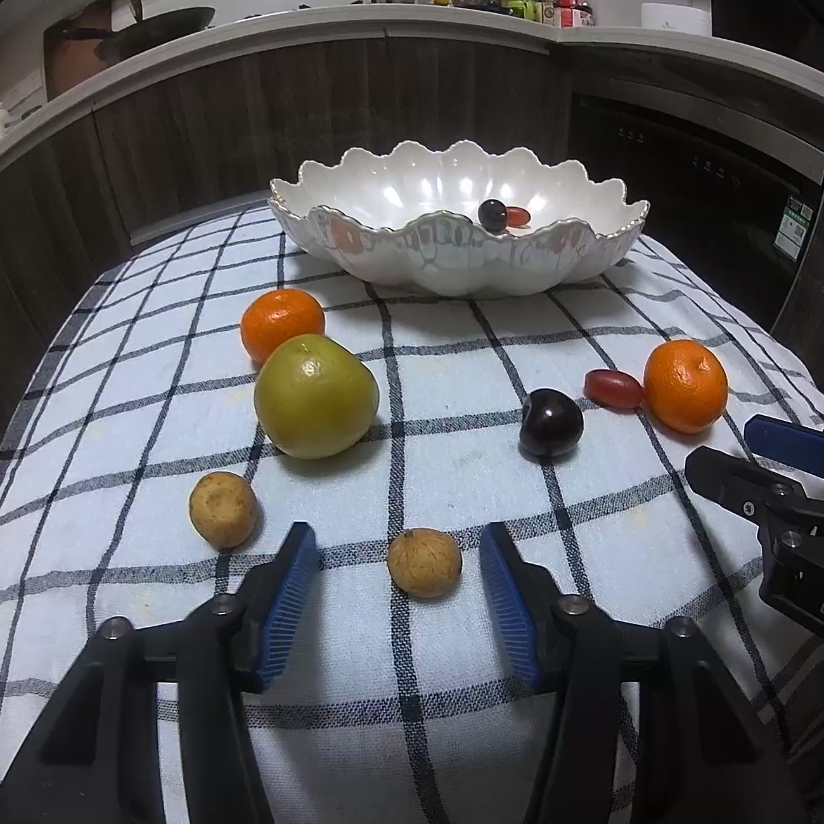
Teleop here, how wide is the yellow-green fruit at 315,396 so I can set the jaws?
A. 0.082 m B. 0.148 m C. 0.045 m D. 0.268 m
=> C
